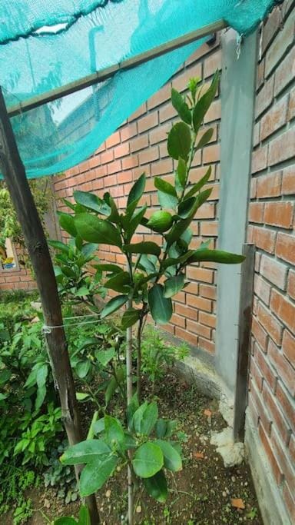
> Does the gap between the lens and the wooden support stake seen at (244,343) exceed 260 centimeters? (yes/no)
No
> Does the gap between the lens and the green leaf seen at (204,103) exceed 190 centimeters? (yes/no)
No
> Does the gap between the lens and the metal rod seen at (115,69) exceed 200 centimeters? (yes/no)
No
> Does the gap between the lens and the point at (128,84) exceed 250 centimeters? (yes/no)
No
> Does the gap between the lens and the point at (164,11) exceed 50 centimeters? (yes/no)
Yes
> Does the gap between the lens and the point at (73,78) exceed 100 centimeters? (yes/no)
Yes
